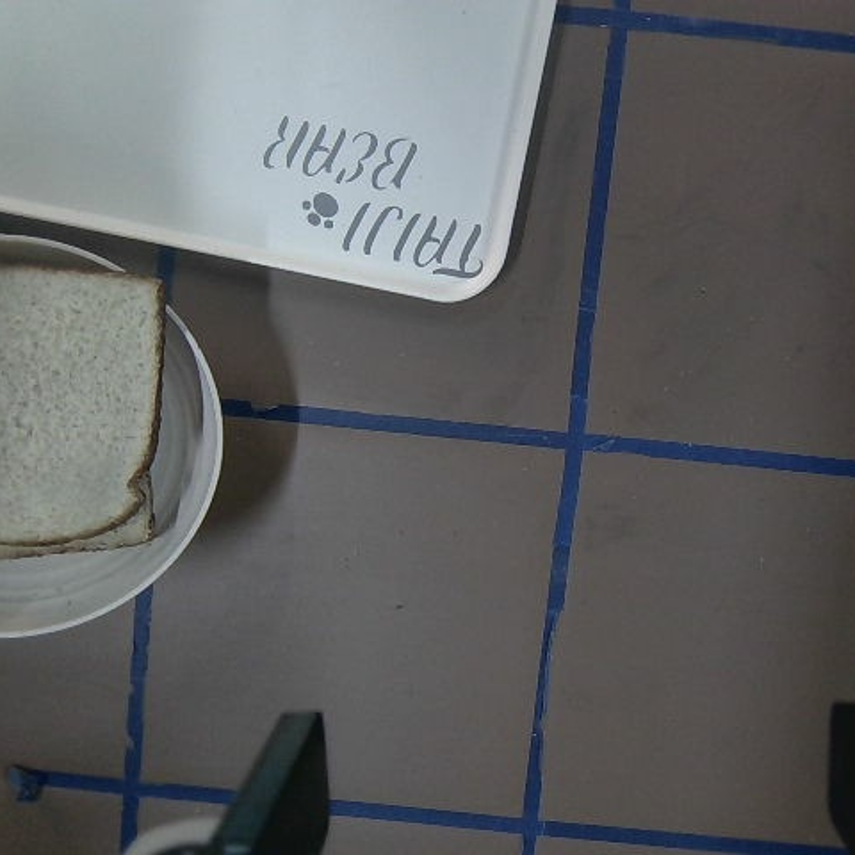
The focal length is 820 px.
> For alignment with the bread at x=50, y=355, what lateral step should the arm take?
Looks like 0.236 m left.
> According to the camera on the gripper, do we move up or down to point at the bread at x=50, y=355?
Up, in its own frame.
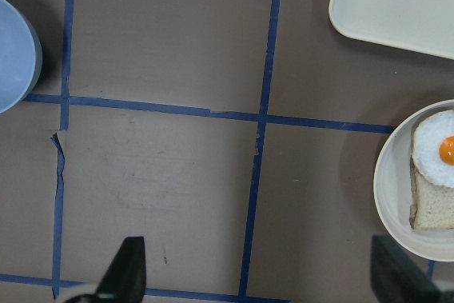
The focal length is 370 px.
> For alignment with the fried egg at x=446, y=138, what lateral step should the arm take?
Looks like 0.244 m right.
